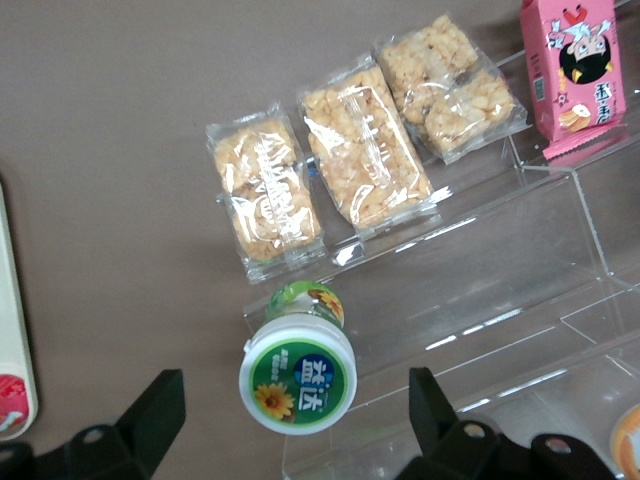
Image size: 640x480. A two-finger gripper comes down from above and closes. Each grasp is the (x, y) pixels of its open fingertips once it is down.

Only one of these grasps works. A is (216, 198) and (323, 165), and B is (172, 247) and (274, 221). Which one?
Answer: A

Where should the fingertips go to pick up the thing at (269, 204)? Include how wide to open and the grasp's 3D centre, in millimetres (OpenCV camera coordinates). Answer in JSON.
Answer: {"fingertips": [[219, 204], [324, 175]], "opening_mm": 87, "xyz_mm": [-42, -40, 306]}

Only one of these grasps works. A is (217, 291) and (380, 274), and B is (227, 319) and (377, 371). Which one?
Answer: B

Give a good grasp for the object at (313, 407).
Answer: [[231, 344], [372, 361]]

